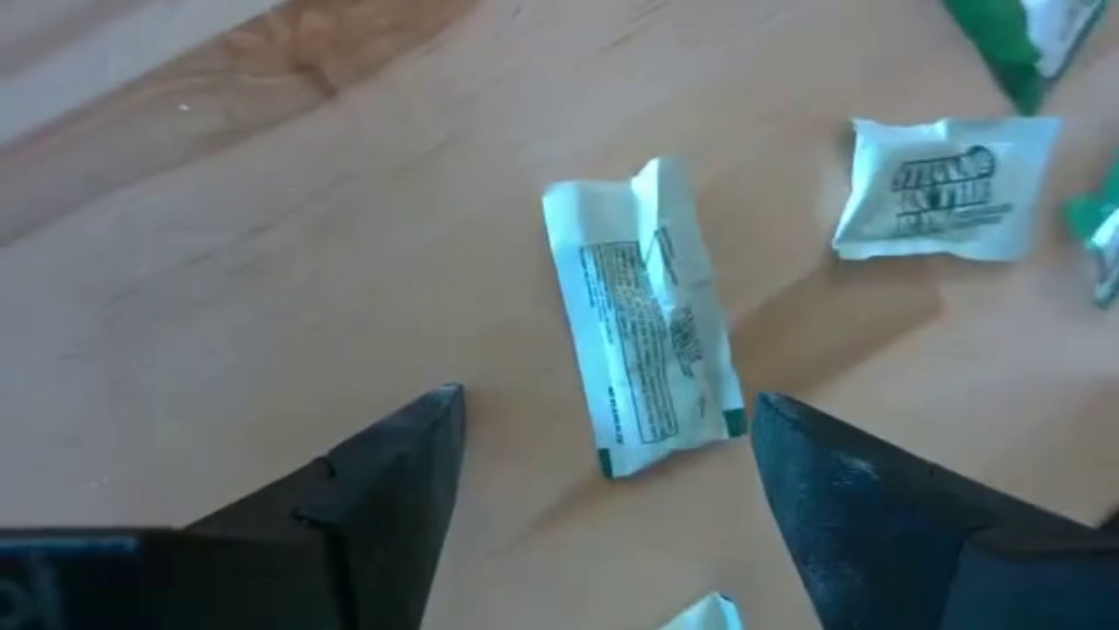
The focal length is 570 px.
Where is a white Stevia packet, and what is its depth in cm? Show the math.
Pixel: (661, 392)
Edge pixels: (613, 183), (676, 450)
Apparent span = √((676 − 613)² + (450 − 183)²) = 274 px
Actual span ≈ 5.5 cm
Distance from the camera = focal length × actual span ÷ apparent span = 570 × 5.5 ÷ 274 = 11.4 cm
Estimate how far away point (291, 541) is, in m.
0.052
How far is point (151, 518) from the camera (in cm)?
9.4
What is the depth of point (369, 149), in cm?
9.4
